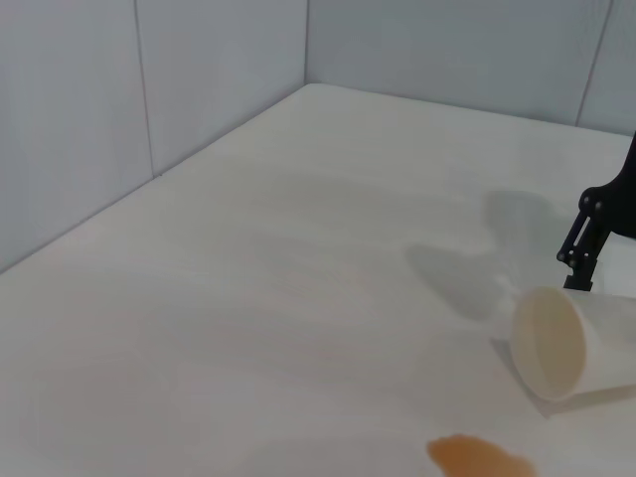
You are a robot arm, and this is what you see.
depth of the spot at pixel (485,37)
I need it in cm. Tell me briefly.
Approximately 81.8 cm.

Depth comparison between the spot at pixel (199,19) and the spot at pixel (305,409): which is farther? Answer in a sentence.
It's the spot at pixel (199,19).

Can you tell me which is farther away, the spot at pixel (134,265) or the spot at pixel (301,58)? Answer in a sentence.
The spot at pixel (301,58) is deeper.

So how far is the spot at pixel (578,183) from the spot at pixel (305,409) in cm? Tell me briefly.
Estimated: 46.2 cm.

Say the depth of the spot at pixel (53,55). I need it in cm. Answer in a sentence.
It's 46.1 cm away.

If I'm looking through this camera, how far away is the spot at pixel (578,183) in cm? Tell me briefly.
Close to 68.0 cm.

